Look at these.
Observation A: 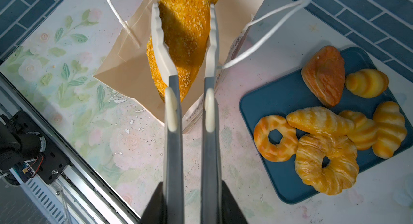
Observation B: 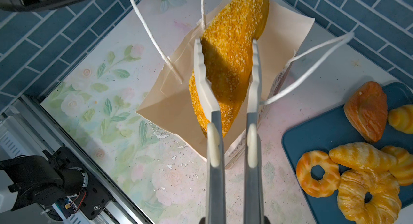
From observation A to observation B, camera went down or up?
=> up
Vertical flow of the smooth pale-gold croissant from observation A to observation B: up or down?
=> down
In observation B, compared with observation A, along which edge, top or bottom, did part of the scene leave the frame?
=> bottom
